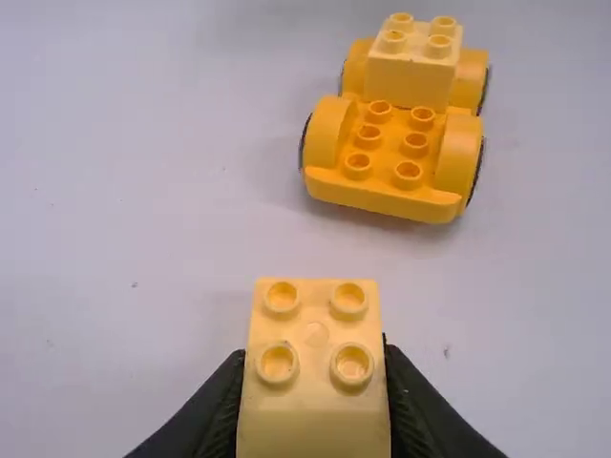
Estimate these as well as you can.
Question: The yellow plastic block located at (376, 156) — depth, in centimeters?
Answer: 12.7 centimeters

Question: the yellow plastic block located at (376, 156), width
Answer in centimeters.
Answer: 5.5 centimeters

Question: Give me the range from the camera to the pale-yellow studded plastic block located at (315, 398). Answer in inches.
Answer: 3.2 inches

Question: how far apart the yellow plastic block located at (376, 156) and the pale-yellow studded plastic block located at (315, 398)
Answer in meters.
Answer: 0.080 meters

